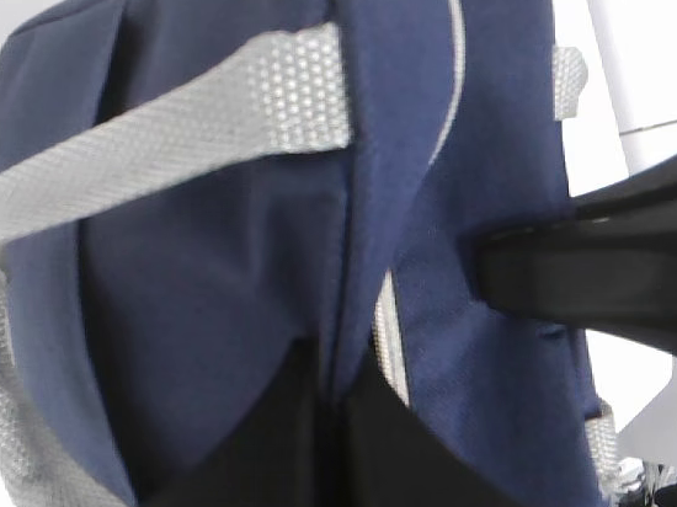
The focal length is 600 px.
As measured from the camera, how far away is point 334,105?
93mm

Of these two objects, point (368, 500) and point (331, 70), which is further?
point (331, 70)

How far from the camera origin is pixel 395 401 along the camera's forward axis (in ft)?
0.31

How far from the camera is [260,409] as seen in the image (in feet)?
0.29

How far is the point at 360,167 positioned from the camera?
95 mm

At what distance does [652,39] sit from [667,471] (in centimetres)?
85.4

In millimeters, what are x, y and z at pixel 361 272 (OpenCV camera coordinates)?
(4, 3, 96)

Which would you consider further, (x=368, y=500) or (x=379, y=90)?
(x=379, y=90)

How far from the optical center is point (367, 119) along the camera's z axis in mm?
93

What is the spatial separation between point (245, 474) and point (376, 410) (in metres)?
0.03

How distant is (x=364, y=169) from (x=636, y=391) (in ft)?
2.08

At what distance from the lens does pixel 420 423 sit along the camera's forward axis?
3.45 inches

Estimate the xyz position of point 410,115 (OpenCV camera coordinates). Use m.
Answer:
(0.012, -0.023, 0.099)

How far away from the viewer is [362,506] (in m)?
0.07

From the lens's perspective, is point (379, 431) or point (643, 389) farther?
point (643, 389)

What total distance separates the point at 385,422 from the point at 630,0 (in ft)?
2.11

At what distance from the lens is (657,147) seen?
637mm
